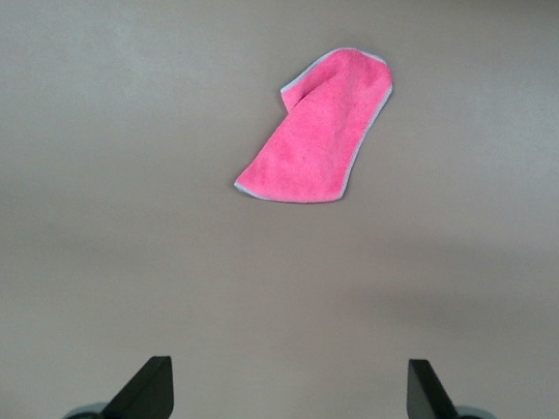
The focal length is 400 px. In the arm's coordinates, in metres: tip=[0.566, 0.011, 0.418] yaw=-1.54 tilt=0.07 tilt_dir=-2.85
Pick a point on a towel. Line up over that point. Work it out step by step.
Towel: at (318, 132)
Going straight down, the gripper lands at: (304, 209)
Error right in the picture ≈ 0.021 m
Error up in the picture ≈ 0.106 m
Picture right, in the arm's axes = (cos(yaw), sin(yaw)) = (cos(-1.54), sin(-1.54)) = (0.031, -1.000)
Picture up, in the arm's axes = (-sin(yaw), cos(yaw)) = (1.000, 0.031)
Move = error right × picture right + error up × picture up = 0.021 × (0.031, -1.000) + 0.106 × (1.000, 0.031) = (0.107, -0.018) m
New position = tip + move = (0.566, 0.011) + (0.107, -0.018) = (0.673, -0.007) m
Distance to move = √(0.107² + (-0.018)²) = 0.109 m
Lined up before the move (within 0.02 m)? 0.109 ≥ 0.02, so no
